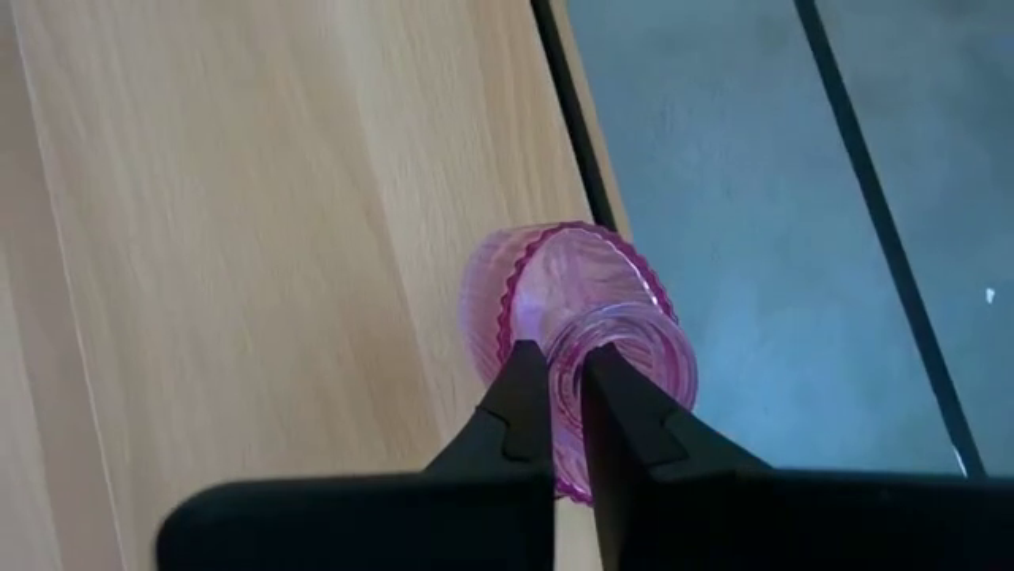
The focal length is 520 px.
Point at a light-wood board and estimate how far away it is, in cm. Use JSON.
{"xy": [238, 238], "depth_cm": 19.1}
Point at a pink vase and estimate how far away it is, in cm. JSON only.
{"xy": [547, 302], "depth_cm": 12.5}
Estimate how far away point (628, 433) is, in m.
0.068
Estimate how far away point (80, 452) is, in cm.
20.3
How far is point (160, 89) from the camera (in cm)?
19.3
